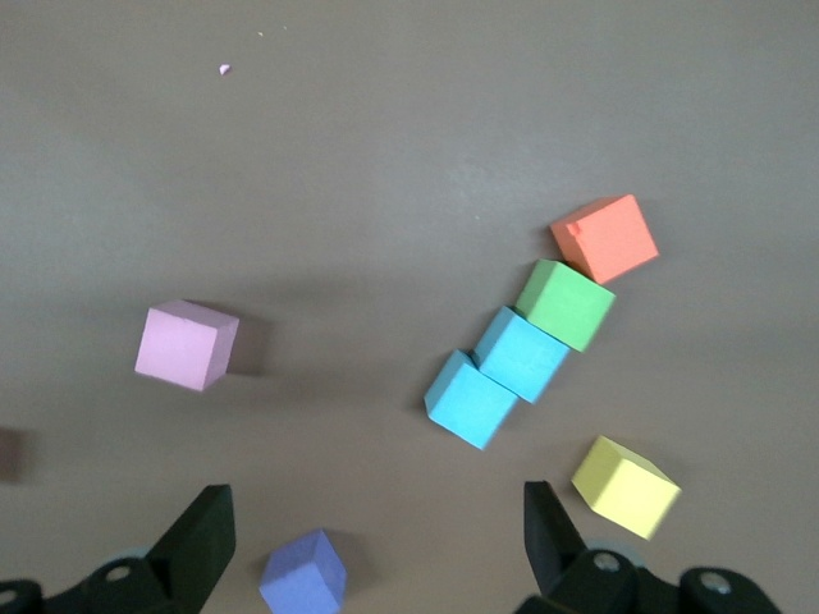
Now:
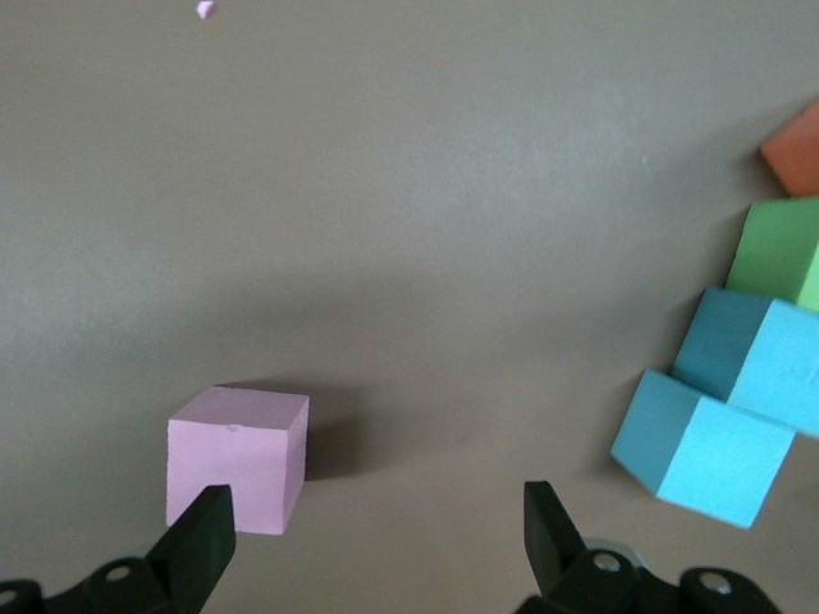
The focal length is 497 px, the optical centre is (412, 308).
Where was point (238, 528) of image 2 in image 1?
[176, 381]
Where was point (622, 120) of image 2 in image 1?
[467, 191]
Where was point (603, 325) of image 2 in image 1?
[433, 315]
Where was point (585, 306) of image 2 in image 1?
[424, 300]
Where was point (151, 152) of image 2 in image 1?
[173, 147]
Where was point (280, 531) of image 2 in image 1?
[200, 389]
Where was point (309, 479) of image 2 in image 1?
[229, 372]
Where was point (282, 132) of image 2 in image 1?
[256, 152]
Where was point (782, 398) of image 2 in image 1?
[514, 375]
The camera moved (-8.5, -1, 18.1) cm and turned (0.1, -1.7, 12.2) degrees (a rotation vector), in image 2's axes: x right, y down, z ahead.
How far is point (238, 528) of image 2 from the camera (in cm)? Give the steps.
In image 1: (176, 381)
Lens distortion: small
With the camera's turn undone = (176, 381) rotated by (-0.1, 1.7, -12.2) degrees = (214, 427)
Parallax in y = 427 − 528 = -101 px
Pixels from centre = 427 − 308 = 119 px
Depth = (focal length × move down − pixels from centre × move ahead) / parallax = (497 × (-1) − 119 × 18.1) / (-101) = (-497 − 2153.9) / (-101) = -2650.9 / (-101) = 26.2 cm
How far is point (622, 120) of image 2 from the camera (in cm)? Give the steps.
In image 1: (467, 191)
Lens distortion: small
With the camera's turn undone = (467, 191) rotated by (-0.1, 1.7, -12.2) degrees = (456, 181)
Parallax in x = 456 − 622 = -166 px
Pixels from centre = 456 − 412 = 44 px
Depth = (focal length × move right − pixels from centre × move ahead) / parallax = (497 × (-8.5) − 44 × 18.1) / (-166) = (-4224.5 − 796.4) / (-166) = -5020.9 / (-166) = 30.2 cm
